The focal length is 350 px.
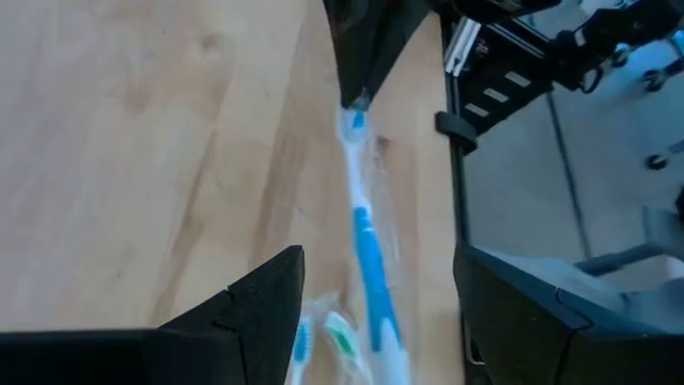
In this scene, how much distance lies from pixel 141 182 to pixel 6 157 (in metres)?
0.068

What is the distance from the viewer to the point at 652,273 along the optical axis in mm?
731

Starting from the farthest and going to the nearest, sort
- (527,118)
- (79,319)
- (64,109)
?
(527,118) > (64,109) > (79,319)

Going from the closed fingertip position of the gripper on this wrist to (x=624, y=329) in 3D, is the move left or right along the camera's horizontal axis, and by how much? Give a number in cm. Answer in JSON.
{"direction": "right", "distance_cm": 3.7}

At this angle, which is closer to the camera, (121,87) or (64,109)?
(64,109)

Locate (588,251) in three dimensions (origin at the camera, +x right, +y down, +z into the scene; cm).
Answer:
(123.1, 28.2, 173.3)

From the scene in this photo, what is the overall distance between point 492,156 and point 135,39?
171.0cm

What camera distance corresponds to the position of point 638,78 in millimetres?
2957

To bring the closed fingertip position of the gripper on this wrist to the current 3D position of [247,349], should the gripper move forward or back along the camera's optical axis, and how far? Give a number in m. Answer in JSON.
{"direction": "back", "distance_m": 0.047}

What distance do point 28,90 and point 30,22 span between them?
5.4 centimetres

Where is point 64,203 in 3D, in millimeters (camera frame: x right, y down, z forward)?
(-163, 4, 199)

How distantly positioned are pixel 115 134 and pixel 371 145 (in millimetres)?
202

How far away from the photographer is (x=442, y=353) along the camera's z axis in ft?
0.893

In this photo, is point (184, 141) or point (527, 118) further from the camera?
point (527, 118)

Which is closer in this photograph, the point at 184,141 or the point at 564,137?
the point at 184,141

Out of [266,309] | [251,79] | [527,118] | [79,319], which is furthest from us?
[527,118]

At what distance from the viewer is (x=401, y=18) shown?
0.156 metres

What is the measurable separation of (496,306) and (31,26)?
0.319 metres

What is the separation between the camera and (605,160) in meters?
2.184

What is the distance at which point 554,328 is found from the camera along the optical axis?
6.1 centimetres

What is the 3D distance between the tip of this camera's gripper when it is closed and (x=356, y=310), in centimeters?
15.8

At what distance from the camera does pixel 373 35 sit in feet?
0.510

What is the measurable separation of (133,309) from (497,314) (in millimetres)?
196

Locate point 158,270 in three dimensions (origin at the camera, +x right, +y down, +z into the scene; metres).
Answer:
(-0.113, 0.045, 0.208)

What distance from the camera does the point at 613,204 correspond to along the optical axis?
202.3 centimetres

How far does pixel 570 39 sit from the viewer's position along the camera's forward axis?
540mm

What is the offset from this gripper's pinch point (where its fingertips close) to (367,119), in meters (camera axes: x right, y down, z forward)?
(0.001, -0.056, 0.058)
